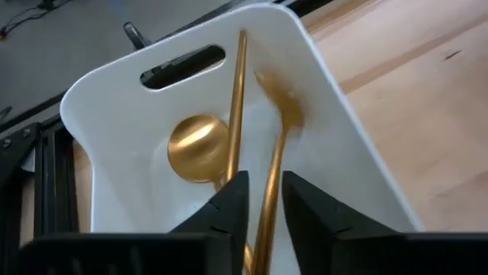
Estimate the left/right move needed to align the gripper with the gold spoon at (199, 138).
Answer:
Left 4.2 cm
Along the line the hand is pointing, how far ahead of the fingertips does the gold spoon at (199, 138) lie?
Answer:
6.4 cm
